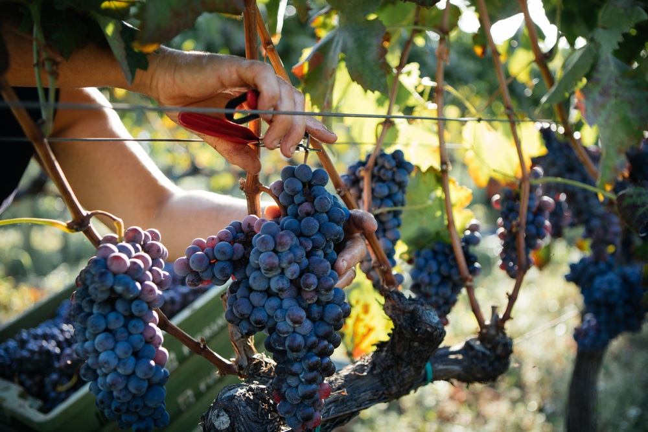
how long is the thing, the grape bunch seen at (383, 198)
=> Maybe 7 inches.
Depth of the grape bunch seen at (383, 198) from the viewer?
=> 39 inches from the camera.
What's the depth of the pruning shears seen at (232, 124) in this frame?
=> It's about 30 inches away.
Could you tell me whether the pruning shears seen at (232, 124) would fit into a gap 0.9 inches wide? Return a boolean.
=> false
